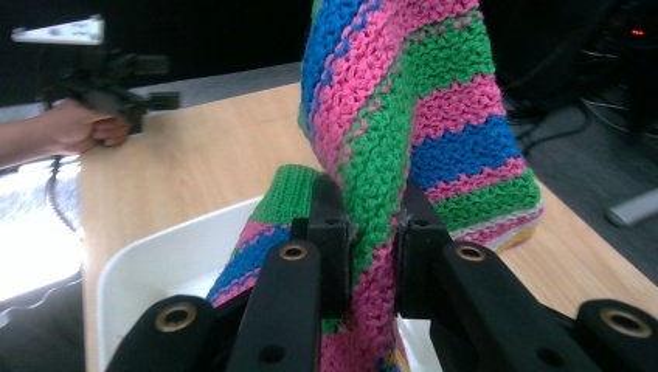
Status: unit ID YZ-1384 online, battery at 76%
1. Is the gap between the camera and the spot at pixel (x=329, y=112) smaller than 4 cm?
no
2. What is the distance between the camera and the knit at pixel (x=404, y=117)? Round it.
9 cm
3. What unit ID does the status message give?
The unit ID is YZ-1384.
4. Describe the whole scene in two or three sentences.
A black gripper holds a striped knitted item in pink, green and blue above a white container on a light wooden table. At the left, a person's hand grips a black handheld device. Dark surroundings, a grey floor and some cables are visible behind the table.
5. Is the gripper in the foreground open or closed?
The gripper is closed on the knitted fabric.
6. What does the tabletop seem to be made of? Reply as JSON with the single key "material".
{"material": "wood"}
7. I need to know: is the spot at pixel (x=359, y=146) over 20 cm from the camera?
no
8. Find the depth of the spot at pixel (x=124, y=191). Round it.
44 cm
